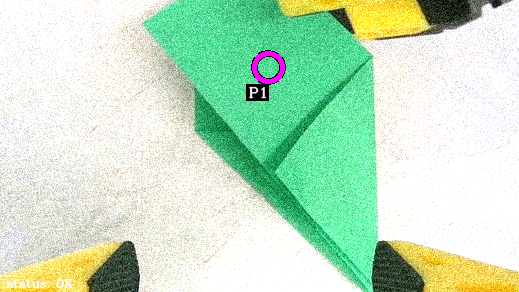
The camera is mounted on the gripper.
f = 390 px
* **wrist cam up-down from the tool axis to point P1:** Up: 0.004m
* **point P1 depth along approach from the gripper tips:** 0.135m
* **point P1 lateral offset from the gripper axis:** Right: 0.009m
